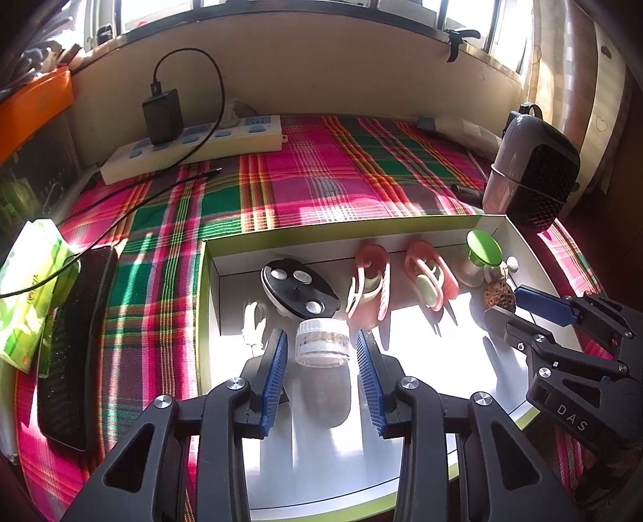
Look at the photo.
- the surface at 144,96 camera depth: 0.24 m
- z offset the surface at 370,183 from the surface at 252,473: 0.15 m
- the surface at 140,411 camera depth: 0.10 m
